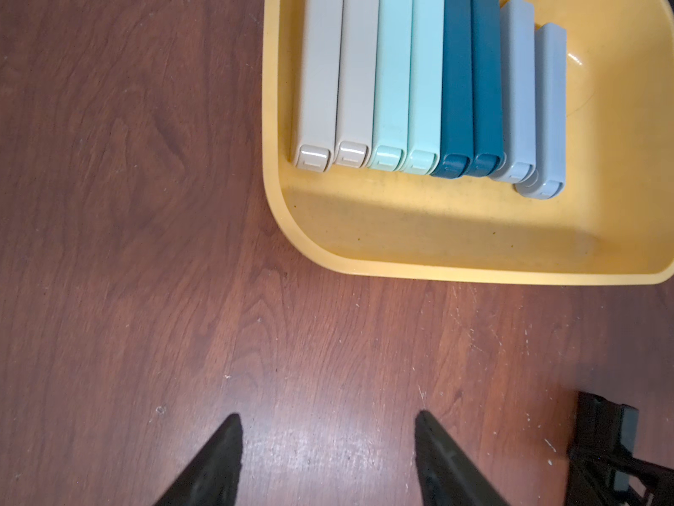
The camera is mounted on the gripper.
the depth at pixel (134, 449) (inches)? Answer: 7.1 in
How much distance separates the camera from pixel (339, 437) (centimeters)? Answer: 22.0 cm
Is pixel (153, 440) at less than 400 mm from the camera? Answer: yes
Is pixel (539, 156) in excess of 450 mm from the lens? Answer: no
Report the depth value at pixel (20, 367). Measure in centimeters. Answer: 16.5 cm
